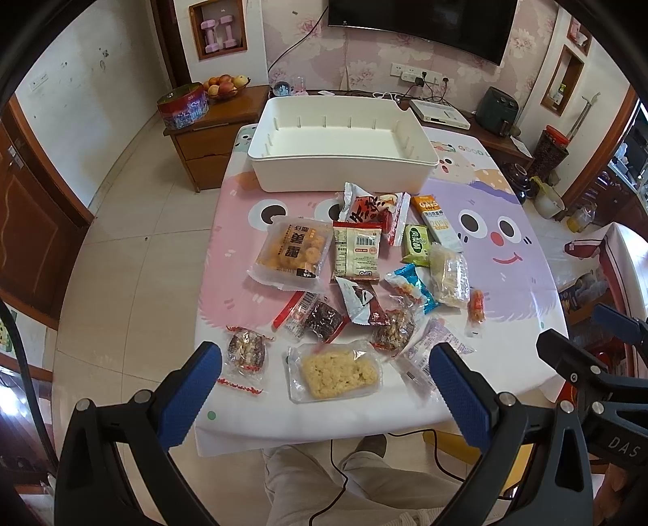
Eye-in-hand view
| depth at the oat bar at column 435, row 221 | 38 cm. |
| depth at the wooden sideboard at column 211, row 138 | 99 cm. |
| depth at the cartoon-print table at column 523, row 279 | 35 cm. |
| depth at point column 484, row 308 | 33 cm. |
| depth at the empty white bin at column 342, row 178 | 39 cm. |
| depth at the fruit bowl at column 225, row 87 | 90 cm. |
